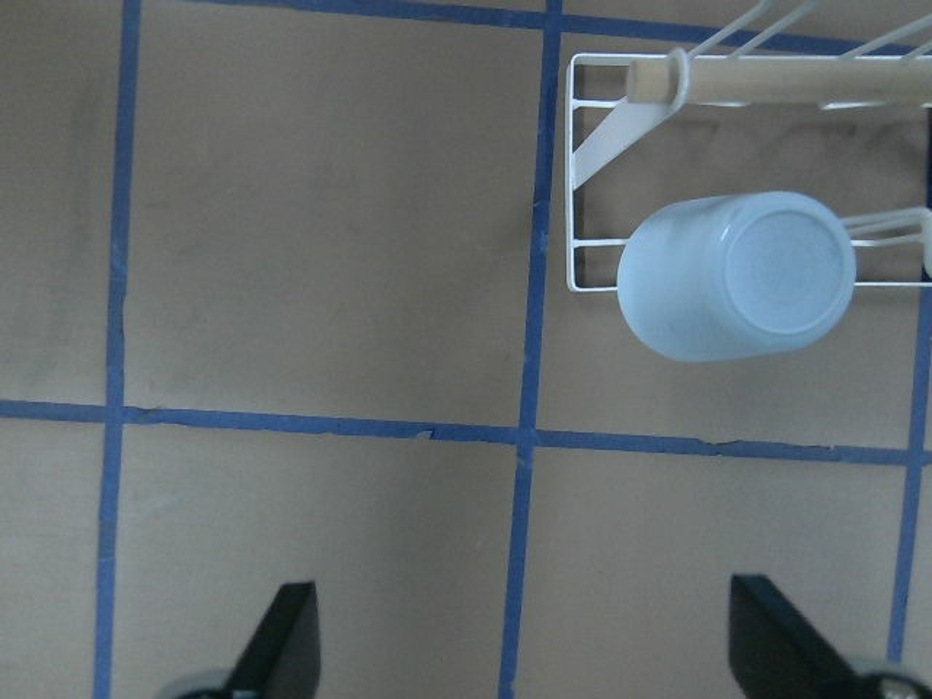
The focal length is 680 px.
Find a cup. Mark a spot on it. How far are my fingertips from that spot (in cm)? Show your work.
Where the fingertips would meet: at (519, 595), depth ≈ 16.0 cm
Cup: at (743, 275), depth ≈ 23.8 cm
Ahead = object depth − fingertip depth = 23.8 − 16.0 = 7.8 cm
Right of the fingertips ≈ 8.5 cm
Down from the fingertips ≈ -8.4 cm
Total distance = √(ahead² + right² + down²) = √(7.8² + 8.5² + (-8.4)²) = 14.3 cm
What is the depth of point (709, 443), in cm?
40.4
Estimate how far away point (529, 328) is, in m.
0.393
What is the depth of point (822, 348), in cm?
40.2
